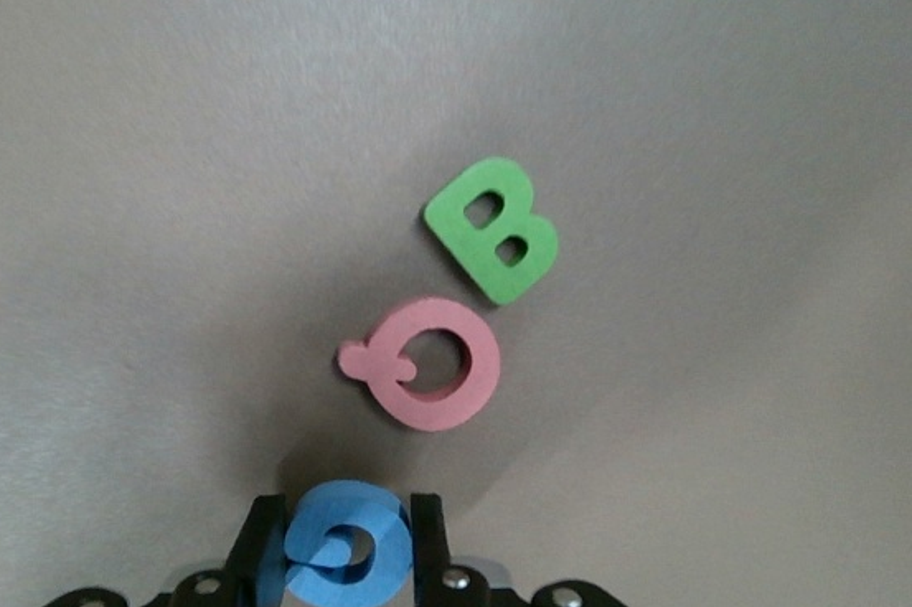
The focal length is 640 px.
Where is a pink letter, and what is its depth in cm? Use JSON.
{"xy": [378, 363], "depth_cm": 15.2}
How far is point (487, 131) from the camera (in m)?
0.153
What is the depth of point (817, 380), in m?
0.173
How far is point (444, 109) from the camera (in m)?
0.151
